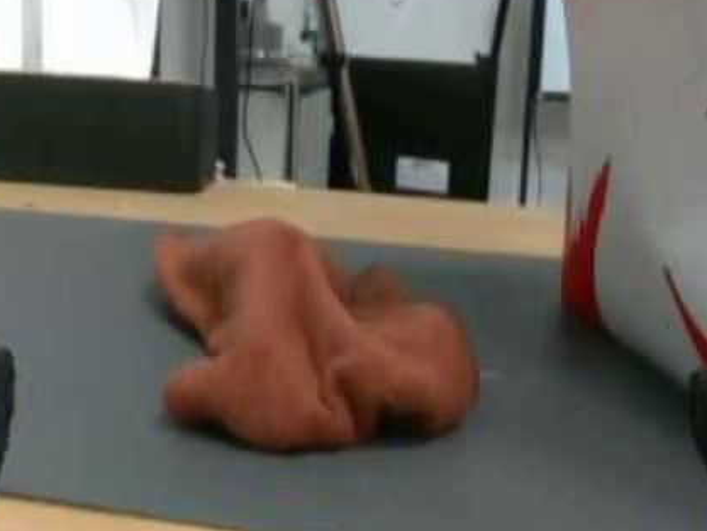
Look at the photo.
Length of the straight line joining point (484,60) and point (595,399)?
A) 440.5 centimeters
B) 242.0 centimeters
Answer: B) 242.0 centimeters
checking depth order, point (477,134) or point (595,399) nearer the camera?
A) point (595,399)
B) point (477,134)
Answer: A) point (595,399)
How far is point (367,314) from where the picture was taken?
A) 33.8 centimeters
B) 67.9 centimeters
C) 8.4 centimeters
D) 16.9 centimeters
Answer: A) 33.8 centimeters
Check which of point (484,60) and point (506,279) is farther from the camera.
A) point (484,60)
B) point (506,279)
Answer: A) point (484,60)
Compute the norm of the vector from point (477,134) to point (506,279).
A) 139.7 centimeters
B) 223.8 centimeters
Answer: B) 223.8 centimeters
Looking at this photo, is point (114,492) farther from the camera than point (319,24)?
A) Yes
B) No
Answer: B) No
